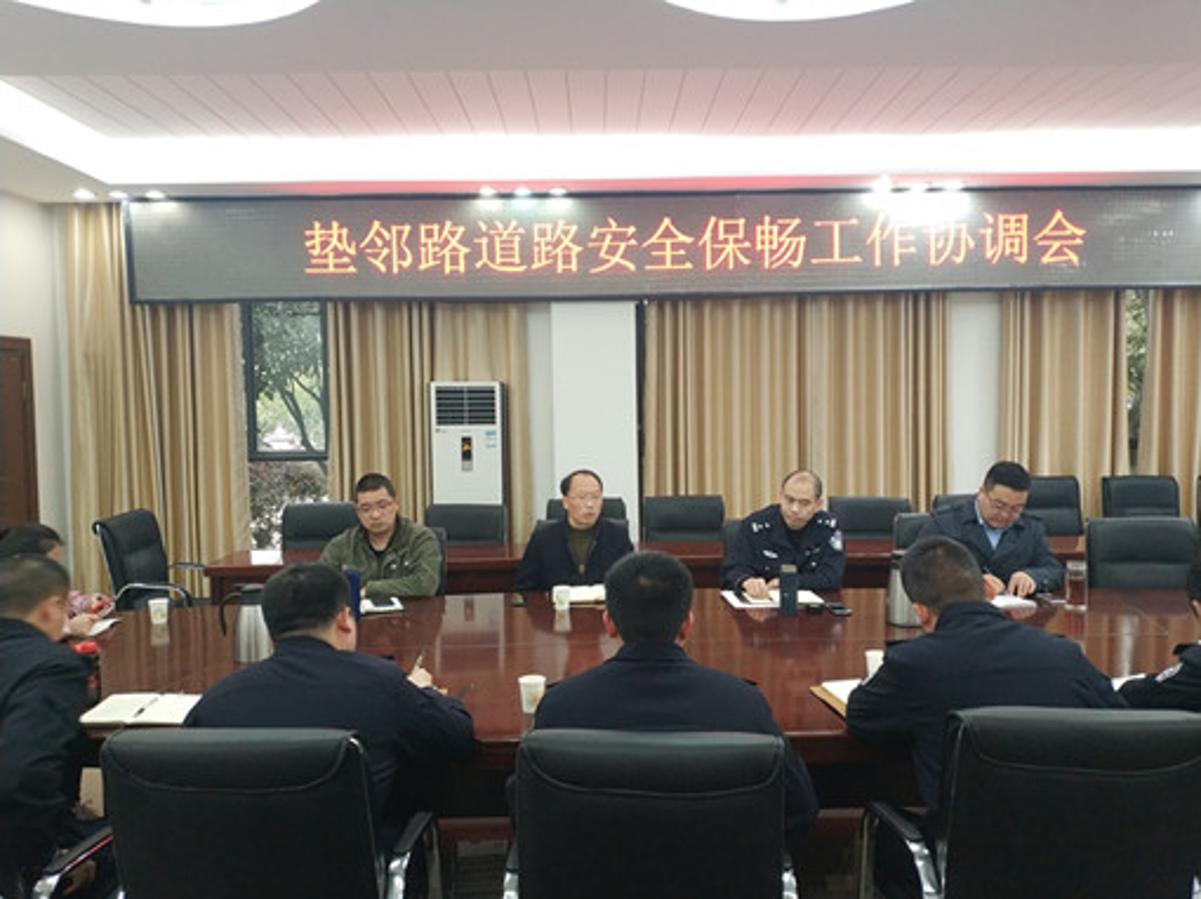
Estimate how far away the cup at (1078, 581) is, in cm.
401.5
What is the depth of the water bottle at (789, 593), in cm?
399.4
